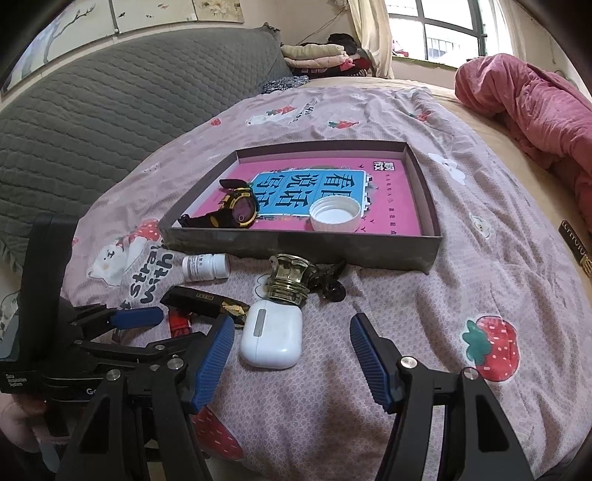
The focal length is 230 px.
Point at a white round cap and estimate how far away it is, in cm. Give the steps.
Location: (221, 264)
Endpoints: (219, 254), (222, 278)
Apparent size = √((222 - 219)² + (278 - 254)²) = 24 px
Physical size ≈ 2.4 cm
Depth = focal length × physical size / apparent size = 230 × 2.4 / 24 = 23.0 cm
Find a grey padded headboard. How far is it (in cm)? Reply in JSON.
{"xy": [155, 102], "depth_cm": 58.7}
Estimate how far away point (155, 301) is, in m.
0.210
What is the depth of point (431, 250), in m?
0.156
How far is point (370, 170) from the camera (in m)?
0.295
